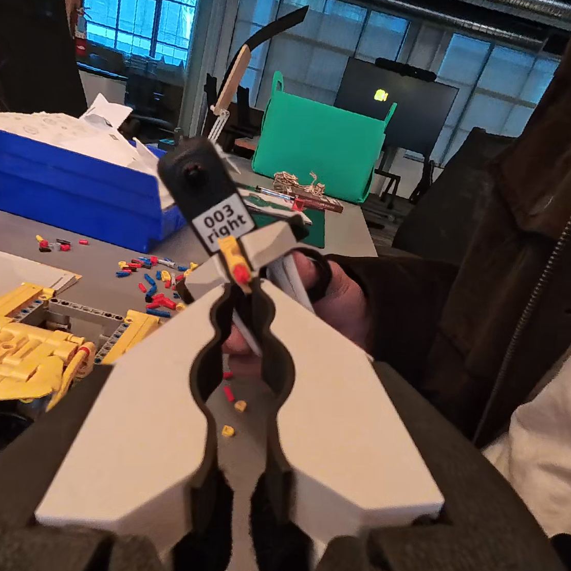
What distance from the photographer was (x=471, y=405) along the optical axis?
32.0 centimetres

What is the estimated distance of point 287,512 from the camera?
7.2cm

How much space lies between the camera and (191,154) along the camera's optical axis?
293 millimetres

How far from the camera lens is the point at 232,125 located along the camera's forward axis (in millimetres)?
4178

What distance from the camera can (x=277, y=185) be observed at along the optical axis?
1.291m

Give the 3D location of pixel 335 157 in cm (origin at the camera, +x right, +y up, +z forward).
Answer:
(14.7, 40.5, 140.9)

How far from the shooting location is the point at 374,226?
4561 millimetres

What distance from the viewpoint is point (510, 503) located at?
67mm

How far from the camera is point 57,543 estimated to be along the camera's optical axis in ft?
0.178

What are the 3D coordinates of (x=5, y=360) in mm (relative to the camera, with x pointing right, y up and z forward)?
(-136, -36, 184)

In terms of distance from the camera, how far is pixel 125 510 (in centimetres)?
5.9
